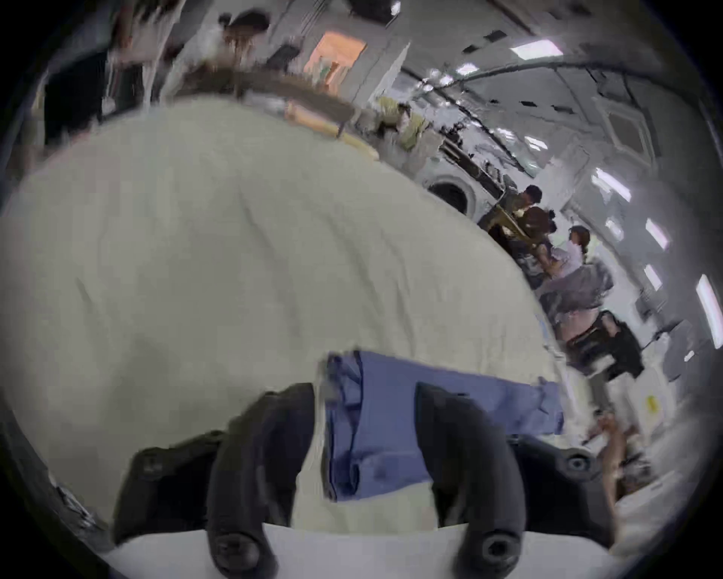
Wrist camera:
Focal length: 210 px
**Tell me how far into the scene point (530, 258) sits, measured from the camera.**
About 1454 mm

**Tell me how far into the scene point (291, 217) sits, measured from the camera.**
About 275 mm

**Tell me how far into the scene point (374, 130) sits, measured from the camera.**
About 4804 mm

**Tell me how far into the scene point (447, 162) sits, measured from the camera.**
About 1094 mm

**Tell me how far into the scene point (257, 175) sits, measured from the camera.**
About 295 mm

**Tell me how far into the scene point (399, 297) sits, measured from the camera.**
About 294 mm

